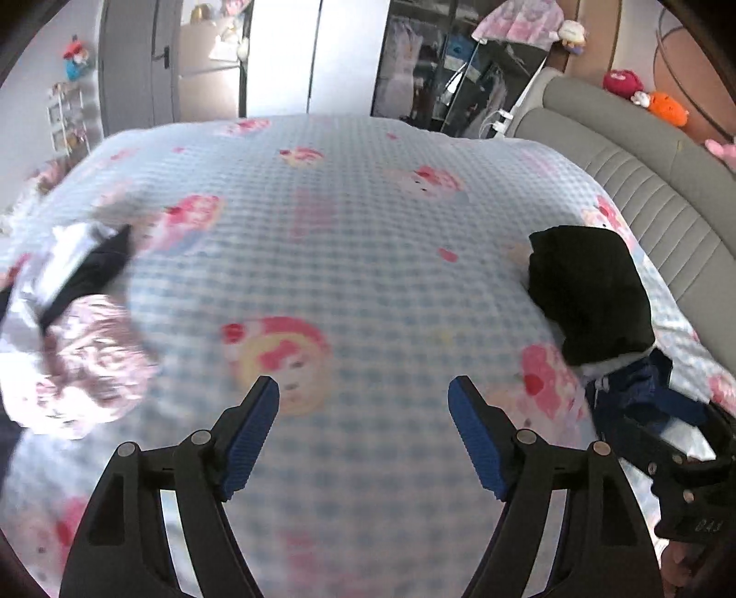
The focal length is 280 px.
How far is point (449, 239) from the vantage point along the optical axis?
483 millimetres

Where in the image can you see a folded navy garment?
[635, 395]

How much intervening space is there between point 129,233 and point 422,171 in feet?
2.248

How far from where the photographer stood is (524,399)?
0.287 meters

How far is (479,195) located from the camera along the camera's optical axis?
2.026ft

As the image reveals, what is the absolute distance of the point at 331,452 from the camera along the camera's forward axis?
0.227m

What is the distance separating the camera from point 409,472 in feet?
0.728

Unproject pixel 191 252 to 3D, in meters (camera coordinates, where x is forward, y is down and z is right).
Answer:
(0.378, -0.081, -0.263)

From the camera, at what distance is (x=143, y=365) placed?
0.245 meters

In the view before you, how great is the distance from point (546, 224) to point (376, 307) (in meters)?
0.464

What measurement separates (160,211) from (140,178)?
219 millimetres

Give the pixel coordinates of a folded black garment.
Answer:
(593, 294)

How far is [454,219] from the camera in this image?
53.7cm

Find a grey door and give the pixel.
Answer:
(133, 69)

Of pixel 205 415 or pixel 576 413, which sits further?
pixel 576 413

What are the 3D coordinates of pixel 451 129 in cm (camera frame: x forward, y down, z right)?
(164.1, -122.7, 63.8)

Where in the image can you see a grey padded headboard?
(644, 184)

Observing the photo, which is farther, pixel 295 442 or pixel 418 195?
pixel 418 195

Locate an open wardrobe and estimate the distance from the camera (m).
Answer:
(437, 69), 1.308 m

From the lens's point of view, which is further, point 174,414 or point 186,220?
point 186,220

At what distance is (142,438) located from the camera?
191 mm

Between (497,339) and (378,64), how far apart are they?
1.769m
